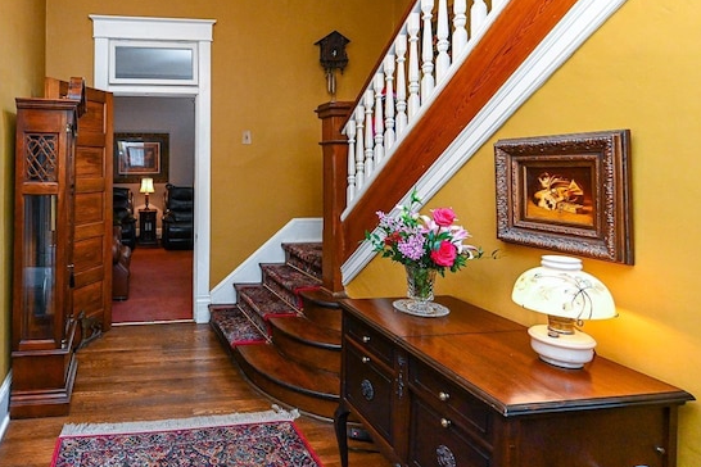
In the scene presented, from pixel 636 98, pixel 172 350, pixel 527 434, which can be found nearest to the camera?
pixel 527 434

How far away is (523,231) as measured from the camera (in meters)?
2.18

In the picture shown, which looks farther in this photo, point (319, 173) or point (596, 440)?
point (319, 173)

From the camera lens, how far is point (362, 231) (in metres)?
3.57

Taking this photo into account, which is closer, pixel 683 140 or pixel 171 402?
pixel 683 140

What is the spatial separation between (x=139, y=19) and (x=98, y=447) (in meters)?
3.77

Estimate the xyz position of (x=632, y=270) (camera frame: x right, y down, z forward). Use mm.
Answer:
(813, 106, 1735)

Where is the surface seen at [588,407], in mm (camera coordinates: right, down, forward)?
(576, 421, 1450)

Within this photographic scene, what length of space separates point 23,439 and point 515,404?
2.72m

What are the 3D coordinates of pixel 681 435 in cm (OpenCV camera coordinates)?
(87, 53, 157)

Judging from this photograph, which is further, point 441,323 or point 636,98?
point 441,323

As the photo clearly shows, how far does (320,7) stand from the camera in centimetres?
565

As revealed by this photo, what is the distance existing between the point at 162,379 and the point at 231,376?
0.46 m

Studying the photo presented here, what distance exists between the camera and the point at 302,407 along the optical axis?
3.42 m

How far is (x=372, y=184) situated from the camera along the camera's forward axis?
3391 millimetres

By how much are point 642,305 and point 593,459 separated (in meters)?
0.47

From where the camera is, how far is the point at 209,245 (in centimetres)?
555

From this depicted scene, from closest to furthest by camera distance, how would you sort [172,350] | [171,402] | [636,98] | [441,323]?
[636,98]
[441,323]
[171,402]
[172,350]

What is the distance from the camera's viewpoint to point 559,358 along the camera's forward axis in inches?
66.1

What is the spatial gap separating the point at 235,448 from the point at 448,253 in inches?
62.2

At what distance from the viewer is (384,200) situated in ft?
10.8

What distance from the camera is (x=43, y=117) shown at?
3256 mm

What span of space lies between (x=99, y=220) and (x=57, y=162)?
1735mm
